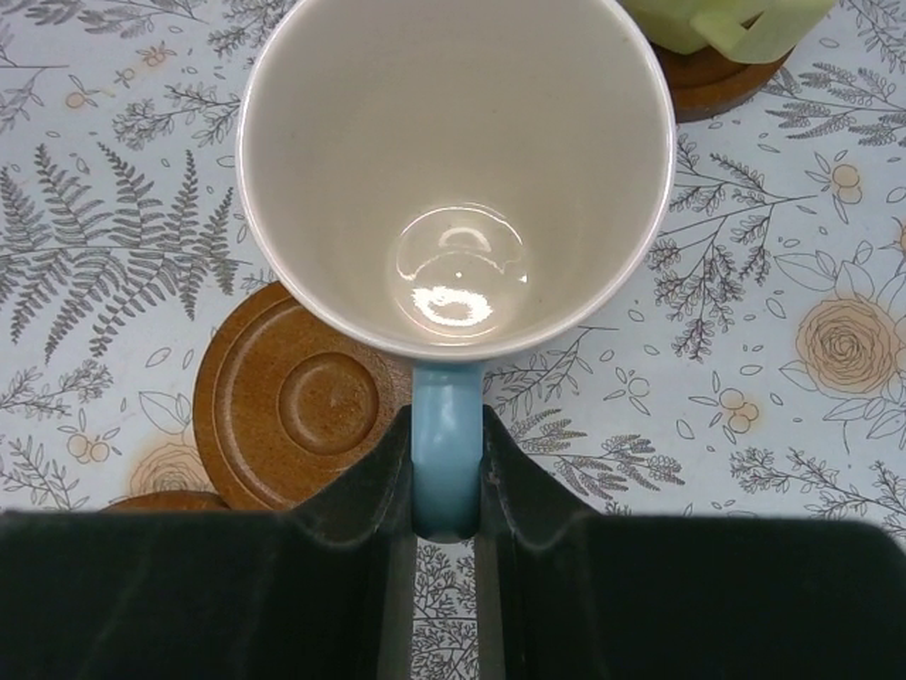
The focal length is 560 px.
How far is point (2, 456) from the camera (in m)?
0.235
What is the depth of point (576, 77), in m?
0.118
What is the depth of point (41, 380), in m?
0.238
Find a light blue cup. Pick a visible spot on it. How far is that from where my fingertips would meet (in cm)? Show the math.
Where the fingertips would meet: at (448, 418), depth: about 14.9 cm
Light blue cup: at (455, 163), depth: about 15.1 cm
Ahead = object depth - fingertip depth = 15.1 - 14.9 = 0.2 cm
Right of the fingertips: about 0.2 cm
Down from the fingertips: about -6.9 cm
Total distance = sqrt(ahead^2 + right^2 + down^2) = sqrt(0.2^2 + 0.2^2 + (-6.9)^2) = 6.9 cm
